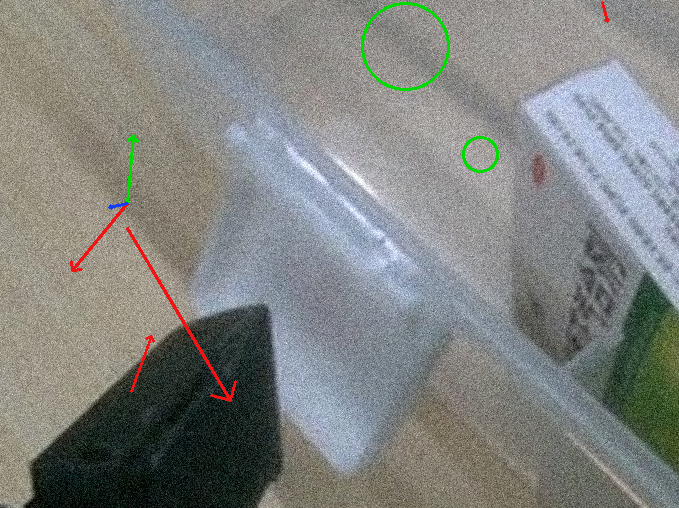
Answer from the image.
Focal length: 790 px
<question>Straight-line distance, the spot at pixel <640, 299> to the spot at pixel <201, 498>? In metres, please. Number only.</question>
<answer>0.111</answer>
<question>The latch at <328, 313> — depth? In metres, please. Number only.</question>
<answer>0.185</answer>
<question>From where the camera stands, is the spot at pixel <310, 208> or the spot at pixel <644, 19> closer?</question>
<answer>spot at pixel <310, 208></answer>
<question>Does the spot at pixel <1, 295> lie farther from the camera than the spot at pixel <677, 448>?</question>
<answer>Yes.</answer>
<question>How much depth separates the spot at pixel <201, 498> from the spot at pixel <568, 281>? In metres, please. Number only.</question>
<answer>0.114</answer>
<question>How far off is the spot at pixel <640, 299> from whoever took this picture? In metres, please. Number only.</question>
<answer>0.158</answer>
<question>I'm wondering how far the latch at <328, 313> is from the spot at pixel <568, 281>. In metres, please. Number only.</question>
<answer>0.060</answer>
